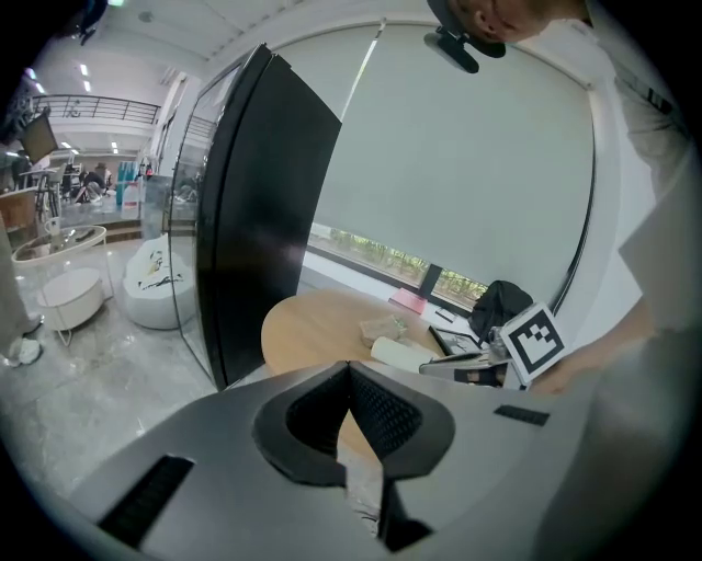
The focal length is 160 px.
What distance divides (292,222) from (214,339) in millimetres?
430

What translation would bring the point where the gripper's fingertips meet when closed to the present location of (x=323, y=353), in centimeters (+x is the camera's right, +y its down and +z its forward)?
(-5.7, 8.6, 19.9)

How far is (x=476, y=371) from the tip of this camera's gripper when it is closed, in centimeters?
17.4

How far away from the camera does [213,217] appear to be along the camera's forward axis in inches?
11.14

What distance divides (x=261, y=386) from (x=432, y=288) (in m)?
1.024

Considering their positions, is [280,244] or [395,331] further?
[280,244]

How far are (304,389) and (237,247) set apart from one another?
1.363 ft

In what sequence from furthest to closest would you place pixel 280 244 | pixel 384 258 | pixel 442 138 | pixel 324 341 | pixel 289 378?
pixel 384 258
pixel 442 138
pixel 280 244
pixel 324 341
pixel 289 378

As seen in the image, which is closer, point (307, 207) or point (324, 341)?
point (324, 341)

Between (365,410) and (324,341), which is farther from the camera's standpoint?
(324,341)

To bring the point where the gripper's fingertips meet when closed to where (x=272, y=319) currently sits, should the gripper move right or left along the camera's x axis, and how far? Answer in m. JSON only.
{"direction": "left", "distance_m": 0.178}

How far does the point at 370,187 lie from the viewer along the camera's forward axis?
86.1 cm

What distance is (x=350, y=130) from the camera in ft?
2.607

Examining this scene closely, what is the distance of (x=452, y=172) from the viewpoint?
0.698m

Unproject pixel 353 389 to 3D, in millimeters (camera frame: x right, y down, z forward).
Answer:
(4, 69, 96)

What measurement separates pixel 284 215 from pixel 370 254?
79.0 centimetres

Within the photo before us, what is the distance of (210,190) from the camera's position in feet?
0.825

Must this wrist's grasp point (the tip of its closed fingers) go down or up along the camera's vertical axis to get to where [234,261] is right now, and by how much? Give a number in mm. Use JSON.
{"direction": "up", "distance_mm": 108}

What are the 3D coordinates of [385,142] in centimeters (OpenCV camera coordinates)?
(21.2, -78.9, 76.1)

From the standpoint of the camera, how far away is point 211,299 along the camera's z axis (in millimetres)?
351

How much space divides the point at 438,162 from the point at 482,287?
0.796 m

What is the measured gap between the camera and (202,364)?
49.3cm

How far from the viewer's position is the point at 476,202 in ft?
2.292

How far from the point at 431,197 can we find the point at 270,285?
0.879 m

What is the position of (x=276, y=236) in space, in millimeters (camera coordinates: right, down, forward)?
(-214, -141, 470)

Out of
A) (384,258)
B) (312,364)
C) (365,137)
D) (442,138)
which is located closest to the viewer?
(312,364)

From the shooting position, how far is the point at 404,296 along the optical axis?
87.6 cm
